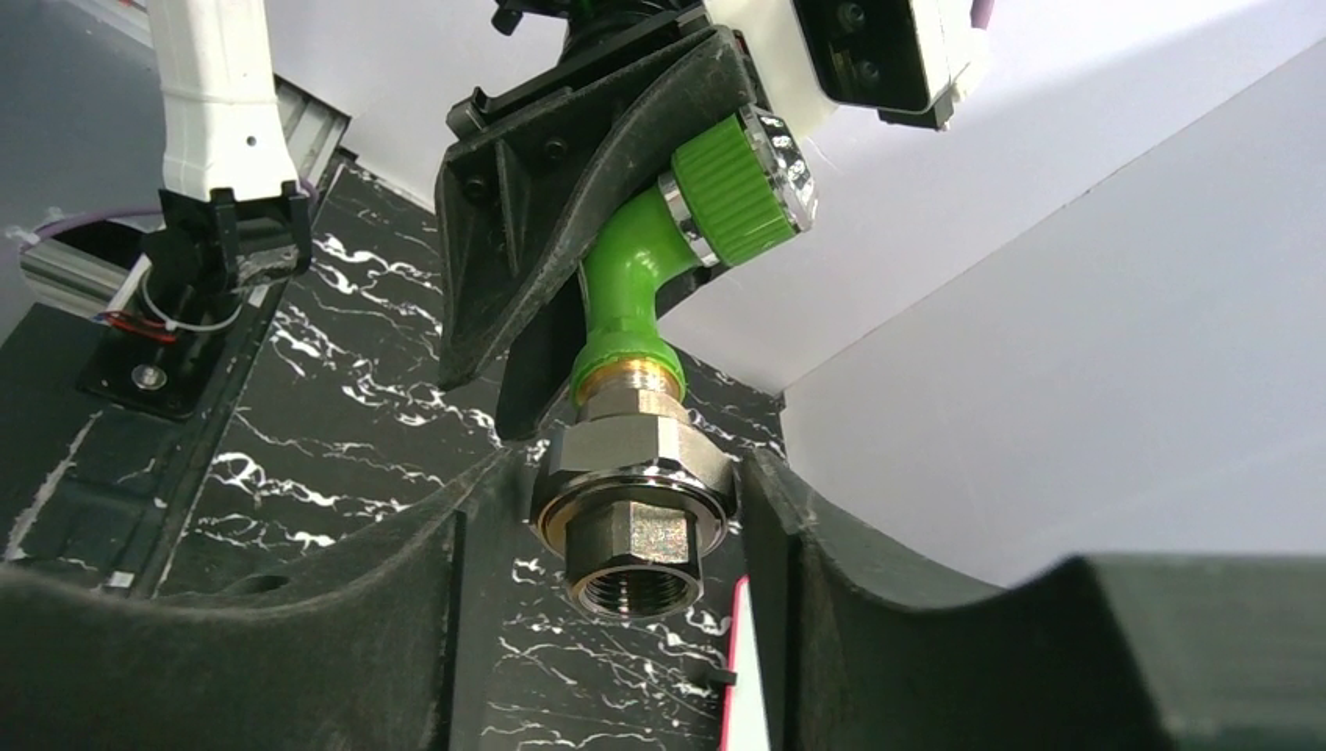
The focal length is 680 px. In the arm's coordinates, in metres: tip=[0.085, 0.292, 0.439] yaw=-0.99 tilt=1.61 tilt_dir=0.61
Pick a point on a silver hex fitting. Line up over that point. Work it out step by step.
Silver hex fitting: pixel (632, 509)
Spot straight below the gripper: (628, 462)
Gap right in the picture ≈ -0.008 m
Gap up in the picture ≈ -0.021 m
Picture right, in the arm's axes = (cos(yaw), sin(yaw)) = (cos(-0.99), sin(-0.99)) = (0.549, -0.836)
Picture up, in the arm's axes = (-sin(yaw), cos(yaw)) = (0.836, 0.549)
Move = gap right × picture right + gap up × picture up = -0.008 × (0.549, -0.836) + (-0.021) × (0.836, 0.549) = (-0.022, -0.005) m
Target = tip + move = (0.085, 0.292) + (-0.022, -0.005) = (0.063, 0.287) m
Length of the move = √((-0.022)² + (-0.005)²) = 0.023 m
Lined up before moving (within 0.02 m)? 0.023 ≥ 0.02, so no
